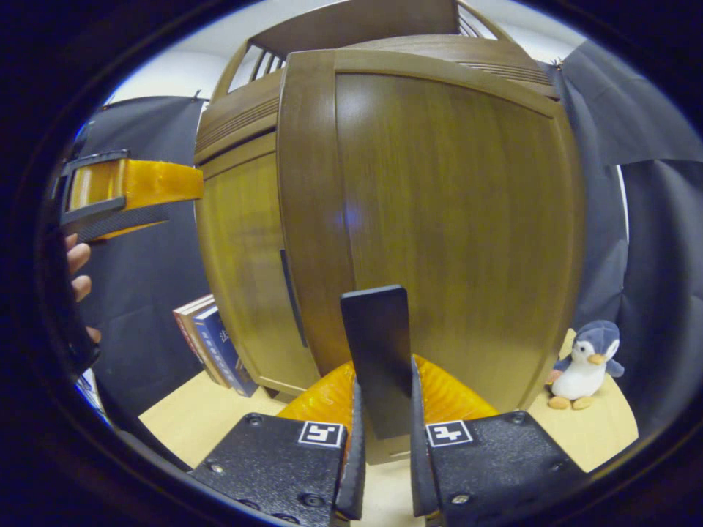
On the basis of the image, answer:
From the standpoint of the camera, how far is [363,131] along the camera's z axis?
11.7 centimetres

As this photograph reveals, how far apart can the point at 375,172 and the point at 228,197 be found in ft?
0.408

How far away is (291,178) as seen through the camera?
0.401 feet

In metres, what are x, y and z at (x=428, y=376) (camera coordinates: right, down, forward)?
(0.038, 0.067, 0.103)

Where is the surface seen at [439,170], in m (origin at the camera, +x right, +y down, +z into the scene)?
(0.046, -0.058, 0.110)

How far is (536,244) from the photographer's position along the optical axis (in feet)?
0.331

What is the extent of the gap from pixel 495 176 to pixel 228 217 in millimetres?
195

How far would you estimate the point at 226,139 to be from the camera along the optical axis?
14.9cm

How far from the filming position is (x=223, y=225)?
18.0 centimetres

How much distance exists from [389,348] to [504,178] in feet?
0.384

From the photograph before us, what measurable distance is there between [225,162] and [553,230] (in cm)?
23.9

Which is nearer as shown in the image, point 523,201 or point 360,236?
point 523,201

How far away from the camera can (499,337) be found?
126 millimetres

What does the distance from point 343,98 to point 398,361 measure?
0.175 m

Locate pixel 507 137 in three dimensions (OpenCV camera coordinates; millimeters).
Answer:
(81, -81, 89)

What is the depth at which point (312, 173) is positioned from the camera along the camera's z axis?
126mm

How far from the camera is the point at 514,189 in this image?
0.097 m

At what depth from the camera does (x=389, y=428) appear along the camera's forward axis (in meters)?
0.104

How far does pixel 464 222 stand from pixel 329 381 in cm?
12.0
